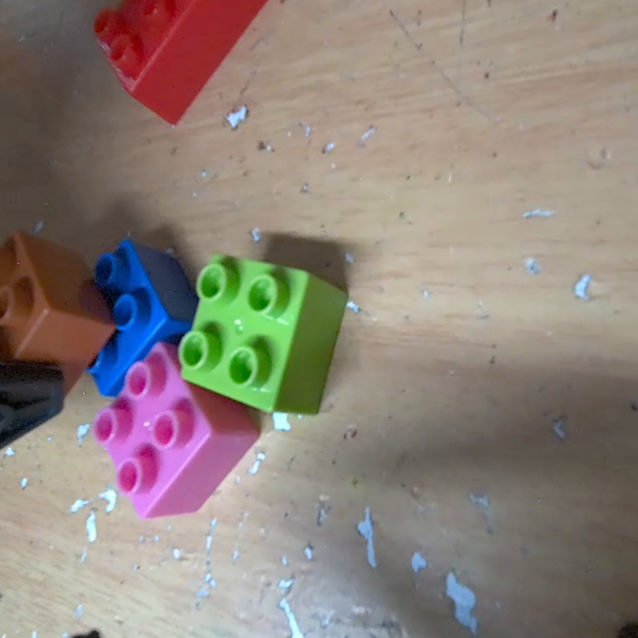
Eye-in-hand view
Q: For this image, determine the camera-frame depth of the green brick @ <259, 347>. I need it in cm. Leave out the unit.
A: 12.4
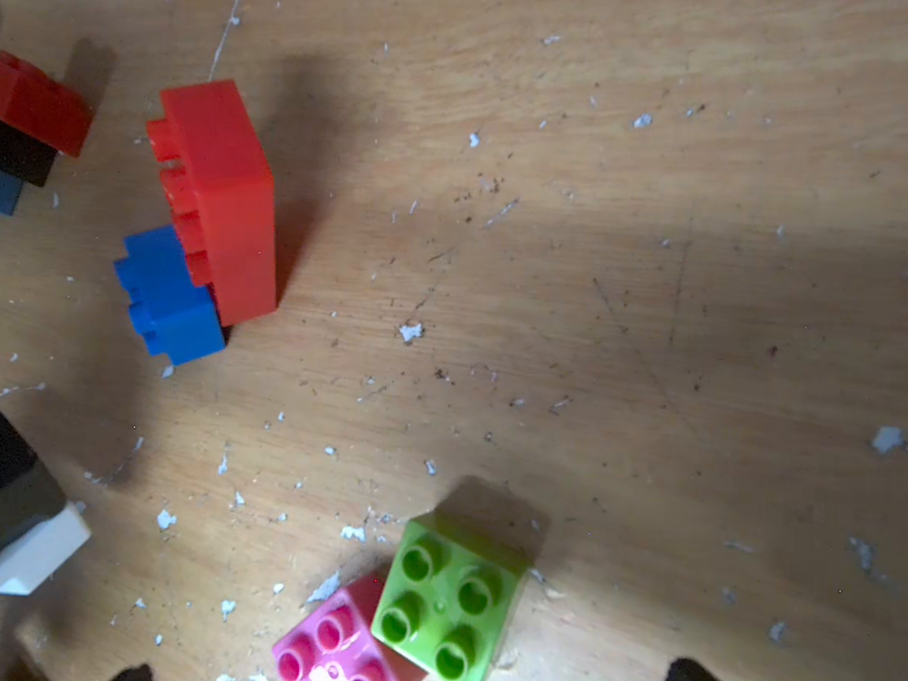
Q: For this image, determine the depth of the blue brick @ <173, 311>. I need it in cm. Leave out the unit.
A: 16.4
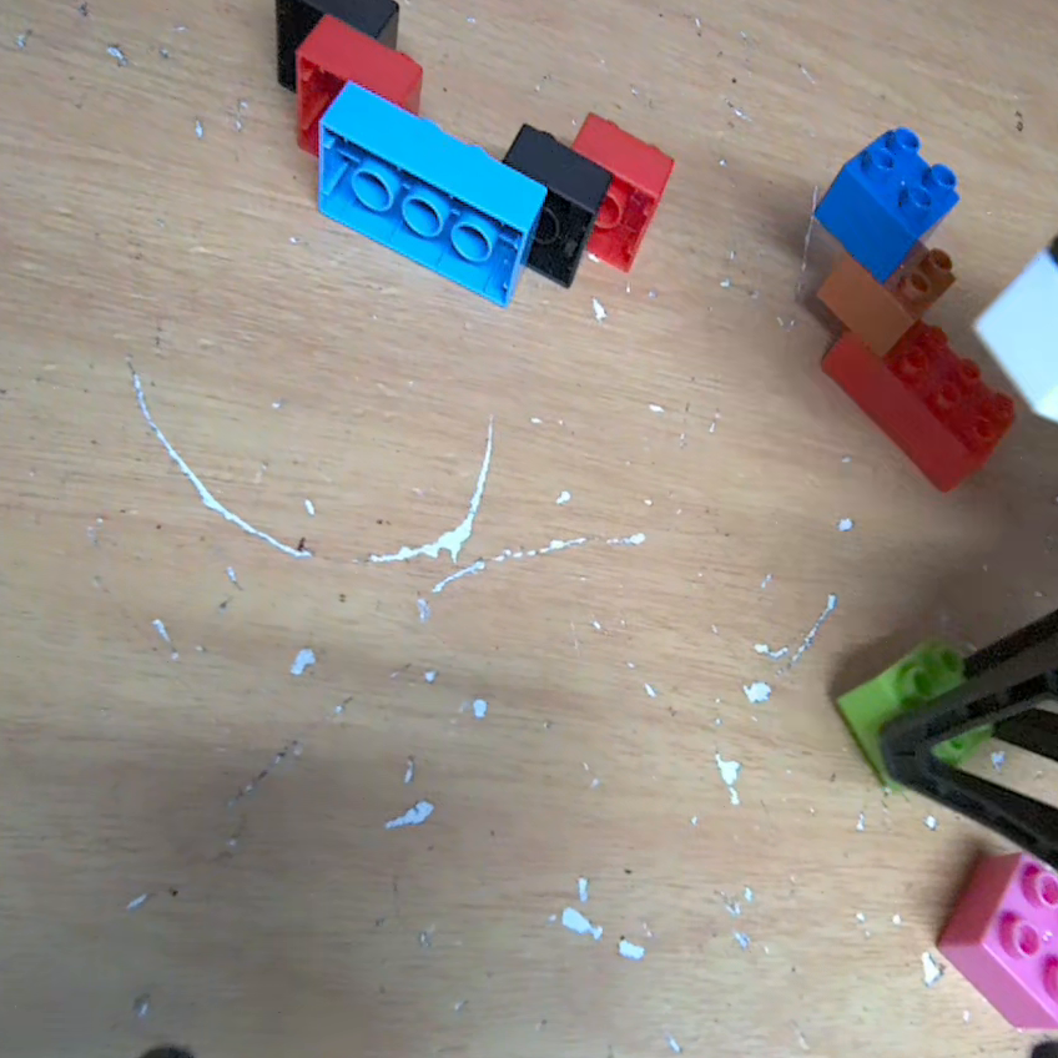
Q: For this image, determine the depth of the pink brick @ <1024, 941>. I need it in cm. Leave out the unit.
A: 22.8
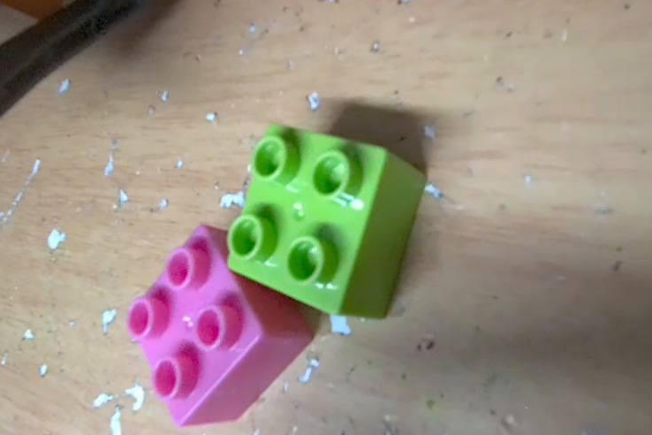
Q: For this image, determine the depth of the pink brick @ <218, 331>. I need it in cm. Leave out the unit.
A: 12.8
